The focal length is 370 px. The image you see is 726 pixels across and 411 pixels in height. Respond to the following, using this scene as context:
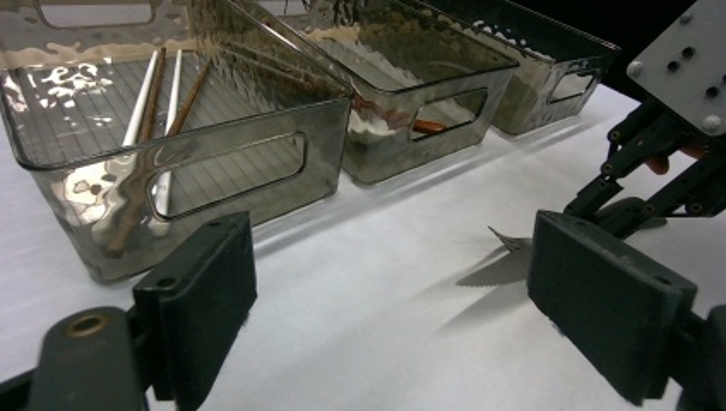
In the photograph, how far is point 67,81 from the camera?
1.010ft

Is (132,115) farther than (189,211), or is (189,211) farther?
(132,115)

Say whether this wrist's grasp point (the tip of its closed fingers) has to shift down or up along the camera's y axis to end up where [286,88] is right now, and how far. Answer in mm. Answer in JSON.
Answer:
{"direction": "up", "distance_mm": 94}

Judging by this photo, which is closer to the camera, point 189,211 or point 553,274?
point 553,274

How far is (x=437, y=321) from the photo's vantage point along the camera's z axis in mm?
201

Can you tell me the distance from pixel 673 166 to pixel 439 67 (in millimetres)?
263

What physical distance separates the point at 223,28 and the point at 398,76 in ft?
0.61

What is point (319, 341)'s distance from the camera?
7.13 inches

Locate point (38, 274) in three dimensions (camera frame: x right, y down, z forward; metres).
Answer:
(-0.159, 0.034, 0.181)

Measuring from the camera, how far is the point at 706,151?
8.58 inches

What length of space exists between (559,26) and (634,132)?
254 mm

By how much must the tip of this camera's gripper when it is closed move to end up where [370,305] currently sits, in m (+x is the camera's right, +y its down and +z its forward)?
(-0.005, 0.047, 0.088)

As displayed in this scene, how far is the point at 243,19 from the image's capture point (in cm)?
28.9

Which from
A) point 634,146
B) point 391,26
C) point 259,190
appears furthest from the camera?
point 391,26

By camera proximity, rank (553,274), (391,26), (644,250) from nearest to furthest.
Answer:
(553,274) → (644,250) → (391,26)

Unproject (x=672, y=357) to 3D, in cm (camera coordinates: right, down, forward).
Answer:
(5.4, 2.6, 6.4)

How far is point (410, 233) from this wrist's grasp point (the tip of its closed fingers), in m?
0.14

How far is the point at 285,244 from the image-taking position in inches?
8.73

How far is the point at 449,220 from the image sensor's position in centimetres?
26.3

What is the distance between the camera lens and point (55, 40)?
31.4cm

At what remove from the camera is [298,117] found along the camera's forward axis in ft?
0.63

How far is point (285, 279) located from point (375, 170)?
0.10m

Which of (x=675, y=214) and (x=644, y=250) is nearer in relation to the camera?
(x=675, y=214)

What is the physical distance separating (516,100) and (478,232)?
0.16 m

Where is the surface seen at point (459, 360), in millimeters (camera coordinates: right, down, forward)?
(49, 78, 186)

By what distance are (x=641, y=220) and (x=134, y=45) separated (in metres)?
0.44

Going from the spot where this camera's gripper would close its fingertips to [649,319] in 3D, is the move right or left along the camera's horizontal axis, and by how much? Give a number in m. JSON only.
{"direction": "right", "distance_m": 0.041}
